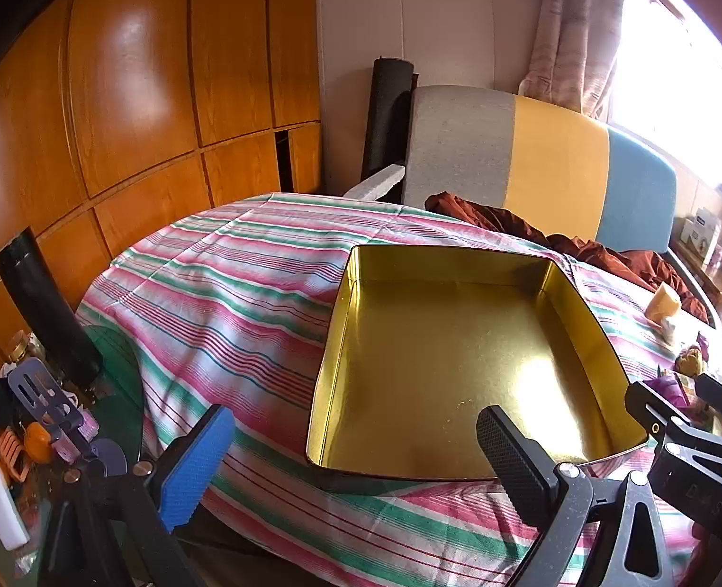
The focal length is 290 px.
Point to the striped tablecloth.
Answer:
(243,292)

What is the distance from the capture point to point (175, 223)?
61.3 cm

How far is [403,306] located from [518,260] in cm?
17.0

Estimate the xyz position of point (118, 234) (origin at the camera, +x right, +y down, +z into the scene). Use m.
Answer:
(-0.603, -0.167, 0.530)

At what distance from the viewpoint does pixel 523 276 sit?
0.355 m

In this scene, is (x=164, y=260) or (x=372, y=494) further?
(x=164, y=260)

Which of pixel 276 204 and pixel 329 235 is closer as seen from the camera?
pixel 329 235

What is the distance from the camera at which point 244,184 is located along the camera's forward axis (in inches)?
37.00

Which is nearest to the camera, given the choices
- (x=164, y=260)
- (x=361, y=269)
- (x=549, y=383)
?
(x=549, y=383)

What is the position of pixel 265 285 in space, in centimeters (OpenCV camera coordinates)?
(-13.2, -1.2, 38.7)

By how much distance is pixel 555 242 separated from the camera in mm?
498

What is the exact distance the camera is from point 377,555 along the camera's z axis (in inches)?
5.26

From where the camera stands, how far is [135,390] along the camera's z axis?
0.780 feet

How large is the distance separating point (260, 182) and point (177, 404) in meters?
0.979

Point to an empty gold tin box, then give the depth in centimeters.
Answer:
[442, 368], 26.4 centimeters

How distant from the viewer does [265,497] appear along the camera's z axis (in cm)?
16.7

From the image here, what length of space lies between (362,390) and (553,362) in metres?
0.211

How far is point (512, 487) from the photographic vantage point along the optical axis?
0.224 ft

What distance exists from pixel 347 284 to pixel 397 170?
0.793 m
